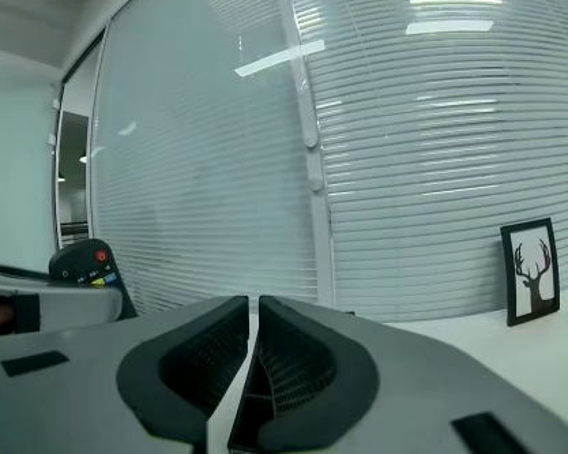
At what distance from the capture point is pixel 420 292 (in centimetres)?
44.2

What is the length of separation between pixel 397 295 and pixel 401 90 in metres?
0.468

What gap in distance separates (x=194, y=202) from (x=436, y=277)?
67.9 cm

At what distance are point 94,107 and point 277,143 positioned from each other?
3.931 feet

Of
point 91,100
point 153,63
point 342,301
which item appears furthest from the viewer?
point 91,100

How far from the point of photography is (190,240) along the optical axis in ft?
2.033

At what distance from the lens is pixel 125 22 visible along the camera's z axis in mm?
632

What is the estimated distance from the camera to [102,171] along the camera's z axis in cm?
76.8

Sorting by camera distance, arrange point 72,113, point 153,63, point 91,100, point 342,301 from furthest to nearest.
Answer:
point 72,113 → point 91,100 → point 153,63 → point 342,301

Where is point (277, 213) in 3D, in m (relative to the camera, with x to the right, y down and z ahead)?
(-0.017, -0.034, 0.519)

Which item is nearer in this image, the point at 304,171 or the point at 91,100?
the point at 304,171

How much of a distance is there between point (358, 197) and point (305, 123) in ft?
0.677

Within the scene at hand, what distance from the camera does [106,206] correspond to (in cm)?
77.9

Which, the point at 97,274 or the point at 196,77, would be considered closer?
the point at 97,274

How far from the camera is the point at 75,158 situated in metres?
1.387

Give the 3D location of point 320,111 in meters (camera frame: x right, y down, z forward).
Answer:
(0.095, -0.274, 0.446)

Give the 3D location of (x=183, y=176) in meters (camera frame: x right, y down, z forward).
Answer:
(-0.324, -0.159, 0.597)

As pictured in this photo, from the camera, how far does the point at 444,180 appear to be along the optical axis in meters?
0.396

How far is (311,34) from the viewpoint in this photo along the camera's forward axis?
1.357 feet

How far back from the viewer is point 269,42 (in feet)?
1.472

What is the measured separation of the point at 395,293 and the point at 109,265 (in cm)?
53.0

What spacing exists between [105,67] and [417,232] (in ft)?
5.435

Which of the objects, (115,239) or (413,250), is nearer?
(413,250)
